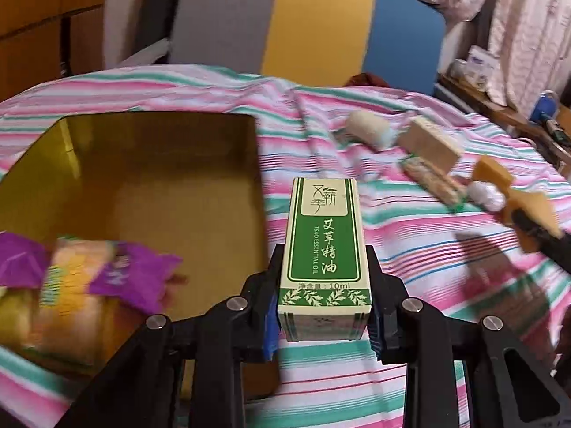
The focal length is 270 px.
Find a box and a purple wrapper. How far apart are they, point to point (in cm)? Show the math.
Box: at (325, 289), depth ≈ 8.4 cm
Purple wrapper: at (153, 269), depth ≈ 14.8 cm
Gap across the image ≈ 11.6 cm
Depth gap = 14.8 − 8.4 = 6.4 cm
Straight-line distance = √(gap across the image² + depth gap²) = √(11.6² + 6.4²) = 13.2 cm
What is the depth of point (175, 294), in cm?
16.2
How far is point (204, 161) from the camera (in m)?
0.286
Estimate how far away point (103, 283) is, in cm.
12.2
